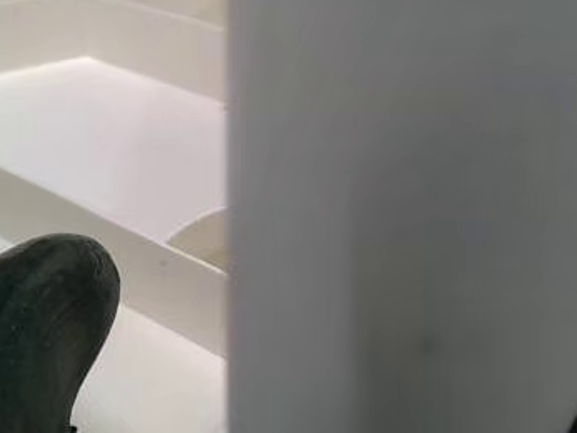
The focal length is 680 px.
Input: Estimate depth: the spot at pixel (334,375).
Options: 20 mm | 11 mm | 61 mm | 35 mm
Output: 61 mm
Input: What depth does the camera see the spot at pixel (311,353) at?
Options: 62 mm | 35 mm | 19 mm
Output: 62 mm
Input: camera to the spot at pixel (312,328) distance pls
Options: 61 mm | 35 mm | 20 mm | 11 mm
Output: 61 mm
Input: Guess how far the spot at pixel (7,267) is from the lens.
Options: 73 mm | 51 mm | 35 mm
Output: 73 mm
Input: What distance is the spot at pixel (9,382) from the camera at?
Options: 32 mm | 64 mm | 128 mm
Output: 64 mm
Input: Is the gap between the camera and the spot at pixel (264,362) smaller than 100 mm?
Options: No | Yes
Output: Yes
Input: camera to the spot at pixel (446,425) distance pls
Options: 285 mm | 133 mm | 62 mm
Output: 62 mm
